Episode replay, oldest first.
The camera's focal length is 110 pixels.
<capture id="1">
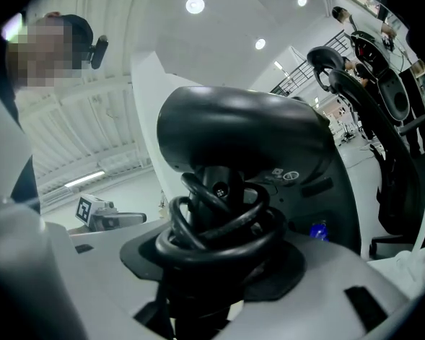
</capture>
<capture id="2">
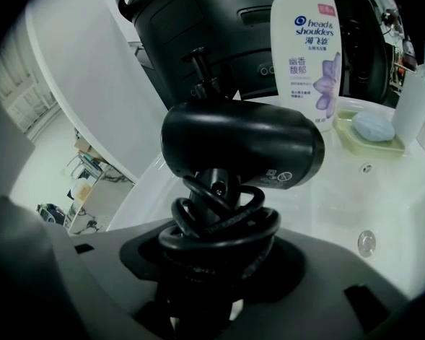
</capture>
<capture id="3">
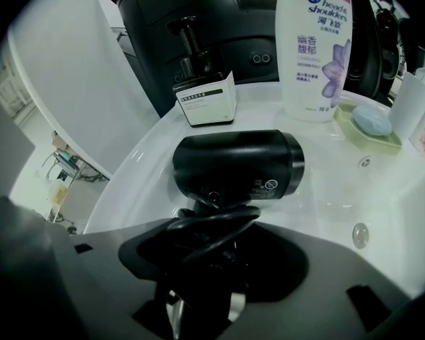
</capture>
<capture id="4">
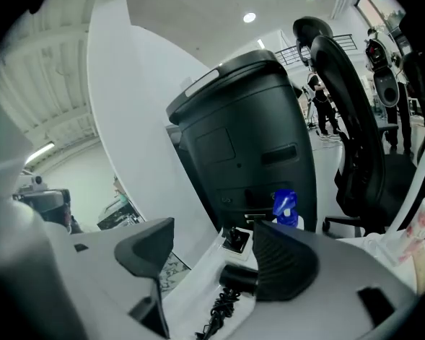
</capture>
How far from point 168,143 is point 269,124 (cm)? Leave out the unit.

39.7

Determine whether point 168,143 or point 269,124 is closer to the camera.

point 269,124

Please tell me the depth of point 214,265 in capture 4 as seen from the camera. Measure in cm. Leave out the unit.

29.7

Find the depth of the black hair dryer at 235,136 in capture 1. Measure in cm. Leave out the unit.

7.8

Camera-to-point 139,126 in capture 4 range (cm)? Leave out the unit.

35.2

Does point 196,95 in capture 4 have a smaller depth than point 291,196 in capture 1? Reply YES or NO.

YES

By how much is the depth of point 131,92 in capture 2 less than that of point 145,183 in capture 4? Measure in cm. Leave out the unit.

12.4

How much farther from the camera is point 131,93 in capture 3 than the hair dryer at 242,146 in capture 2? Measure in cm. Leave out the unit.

15.0

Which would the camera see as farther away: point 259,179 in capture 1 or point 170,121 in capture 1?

point 259,179 in capture 1

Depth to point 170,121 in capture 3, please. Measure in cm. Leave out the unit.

18.1

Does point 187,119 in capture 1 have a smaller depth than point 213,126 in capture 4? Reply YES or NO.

YES

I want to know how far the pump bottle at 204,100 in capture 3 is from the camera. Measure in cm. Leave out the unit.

11.6

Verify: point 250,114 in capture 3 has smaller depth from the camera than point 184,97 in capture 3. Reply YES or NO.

NO

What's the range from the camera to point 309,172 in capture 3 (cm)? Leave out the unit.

8.6

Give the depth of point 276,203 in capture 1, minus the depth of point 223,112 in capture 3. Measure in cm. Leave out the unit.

29.8

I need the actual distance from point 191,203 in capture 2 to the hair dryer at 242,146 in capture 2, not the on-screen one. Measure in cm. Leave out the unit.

6.0

